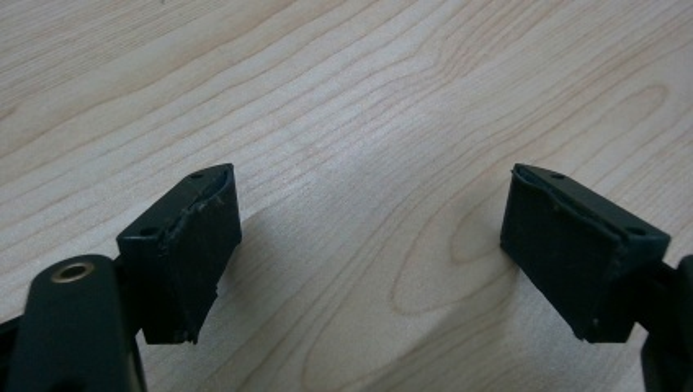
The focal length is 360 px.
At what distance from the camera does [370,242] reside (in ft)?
0.330

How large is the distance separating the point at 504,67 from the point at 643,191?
0.198 ft

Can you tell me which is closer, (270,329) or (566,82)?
(270,329)

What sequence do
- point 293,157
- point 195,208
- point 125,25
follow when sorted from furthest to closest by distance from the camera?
point 125,25
point 293,157
point 195,208

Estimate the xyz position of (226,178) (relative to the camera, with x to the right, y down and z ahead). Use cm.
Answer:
(-2.8, -0.4, 8.4)

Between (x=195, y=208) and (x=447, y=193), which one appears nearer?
(x=195, y=208)

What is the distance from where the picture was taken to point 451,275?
3.81 inches

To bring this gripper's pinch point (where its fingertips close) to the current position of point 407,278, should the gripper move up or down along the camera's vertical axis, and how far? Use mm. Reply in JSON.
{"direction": "down", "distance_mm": 27}

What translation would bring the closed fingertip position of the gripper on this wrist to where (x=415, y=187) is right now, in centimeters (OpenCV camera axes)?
(1.6, 0.2, 0.0)

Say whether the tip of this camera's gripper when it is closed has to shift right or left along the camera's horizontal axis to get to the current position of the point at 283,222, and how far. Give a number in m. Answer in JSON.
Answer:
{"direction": "left", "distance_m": 0.023}

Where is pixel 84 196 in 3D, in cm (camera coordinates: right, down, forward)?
(-7.9, 0.0, 10.6)

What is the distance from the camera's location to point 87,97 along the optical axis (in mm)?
121

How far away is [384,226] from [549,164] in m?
0.057

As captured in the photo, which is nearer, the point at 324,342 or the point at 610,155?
the point at 324,342

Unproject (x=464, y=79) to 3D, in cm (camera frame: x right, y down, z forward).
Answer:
(4.2, -4.2, 12.6)

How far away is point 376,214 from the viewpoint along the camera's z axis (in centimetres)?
10.4

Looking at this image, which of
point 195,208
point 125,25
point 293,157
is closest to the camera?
point 195,208

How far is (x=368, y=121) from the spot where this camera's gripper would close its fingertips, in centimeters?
2.3

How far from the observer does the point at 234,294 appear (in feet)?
0.309

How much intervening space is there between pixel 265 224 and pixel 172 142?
43mm

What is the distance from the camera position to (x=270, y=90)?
0.123m

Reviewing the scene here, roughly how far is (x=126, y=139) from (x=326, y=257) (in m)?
0.076

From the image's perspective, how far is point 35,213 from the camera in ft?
0.339

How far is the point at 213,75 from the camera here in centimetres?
12.6

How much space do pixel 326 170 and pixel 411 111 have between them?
0.036 metres

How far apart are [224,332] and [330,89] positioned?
0.275 feet

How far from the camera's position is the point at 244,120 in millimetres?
118
